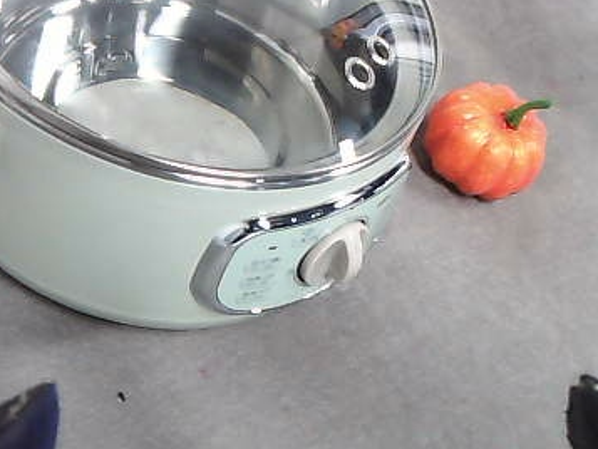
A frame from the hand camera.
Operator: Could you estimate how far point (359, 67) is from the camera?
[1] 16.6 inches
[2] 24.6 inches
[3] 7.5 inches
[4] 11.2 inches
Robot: 1
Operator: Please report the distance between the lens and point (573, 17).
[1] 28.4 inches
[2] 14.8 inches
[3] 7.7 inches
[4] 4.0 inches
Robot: 1
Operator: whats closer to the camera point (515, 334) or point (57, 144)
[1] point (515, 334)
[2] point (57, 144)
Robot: 2
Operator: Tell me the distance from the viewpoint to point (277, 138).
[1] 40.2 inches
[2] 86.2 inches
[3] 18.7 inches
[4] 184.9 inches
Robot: 3
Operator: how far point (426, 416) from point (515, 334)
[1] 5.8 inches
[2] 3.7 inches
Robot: 2
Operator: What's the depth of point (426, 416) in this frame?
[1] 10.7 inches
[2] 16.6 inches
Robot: 2
